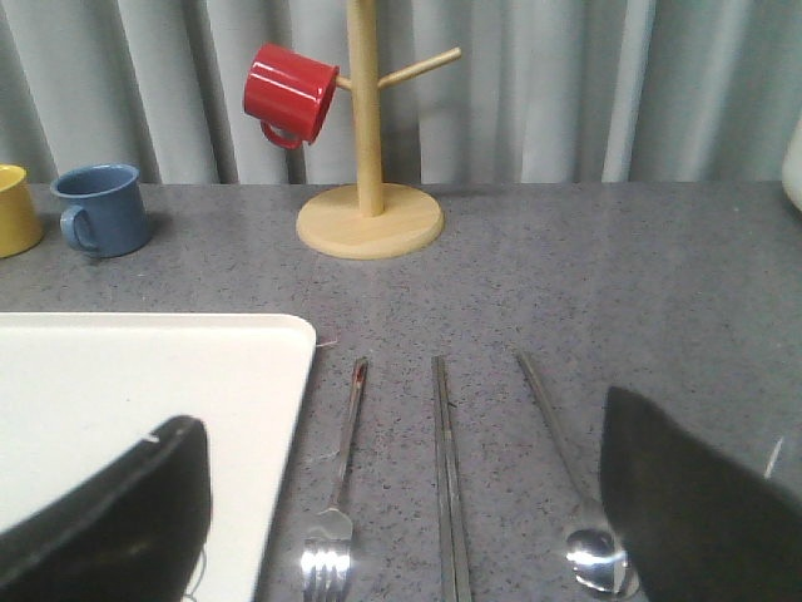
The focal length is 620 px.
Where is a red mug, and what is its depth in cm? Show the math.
Pixel: (291, 87)
Endpoints: (245, 84), (326, 112)
Size in the image = √((326 − 245)² + (112 − 84)²) = 86 px
Real size ≈ 7.4 cm
Distance from the camera = focal length × real size ÷ size in the image = 620 × 7.4 ÷ 86 = 53.3 cm
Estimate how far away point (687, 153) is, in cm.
69.7
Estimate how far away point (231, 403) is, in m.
0.42
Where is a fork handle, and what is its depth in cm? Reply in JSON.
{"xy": [360, 366], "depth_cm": 44.6}
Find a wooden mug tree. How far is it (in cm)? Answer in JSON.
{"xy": [369, 220], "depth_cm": 61.6}
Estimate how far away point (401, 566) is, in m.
0.32
